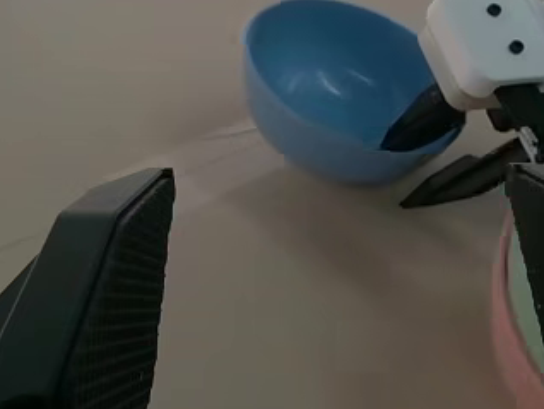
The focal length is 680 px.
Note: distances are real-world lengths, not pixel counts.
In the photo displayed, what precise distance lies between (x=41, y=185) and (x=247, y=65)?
5.41 inches

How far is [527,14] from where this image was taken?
275mm

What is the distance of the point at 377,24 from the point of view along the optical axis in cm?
40.8

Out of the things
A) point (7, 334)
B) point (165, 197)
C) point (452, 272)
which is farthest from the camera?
point (452, 272)

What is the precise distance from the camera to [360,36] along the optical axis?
0.41 meters

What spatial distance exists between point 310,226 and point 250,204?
0.04m

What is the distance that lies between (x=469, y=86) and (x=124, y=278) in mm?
225

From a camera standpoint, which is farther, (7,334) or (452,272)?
(452,272)

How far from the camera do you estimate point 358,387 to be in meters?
0.27

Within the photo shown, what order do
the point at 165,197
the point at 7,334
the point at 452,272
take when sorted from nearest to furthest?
the point at 7,334 < the point at 165,197 < the point at 452,272

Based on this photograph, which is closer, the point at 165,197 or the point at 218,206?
the point at 165,197

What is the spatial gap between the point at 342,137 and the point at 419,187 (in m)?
0.05

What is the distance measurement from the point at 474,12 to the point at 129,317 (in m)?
0.24

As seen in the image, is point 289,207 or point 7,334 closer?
point 7,334

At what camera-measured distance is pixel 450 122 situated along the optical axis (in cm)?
33.5

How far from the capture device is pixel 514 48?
0.893 feet

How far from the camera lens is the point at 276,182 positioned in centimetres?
37.8

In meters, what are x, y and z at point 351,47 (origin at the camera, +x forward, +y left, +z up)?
(0.418, -0.051, 0.100)

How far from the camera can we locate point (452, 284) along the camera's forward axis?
310 millimetres

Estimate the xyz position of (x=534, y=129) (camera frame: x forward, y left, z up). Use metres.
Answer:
(0.270, -0.107, 0.031)

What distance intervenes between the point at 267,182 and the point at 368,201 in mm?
58

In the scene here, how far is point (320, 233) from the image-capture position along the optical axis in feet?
1.12

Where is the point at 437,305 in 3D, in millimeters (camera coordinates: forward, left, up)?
(301, -73, -44)
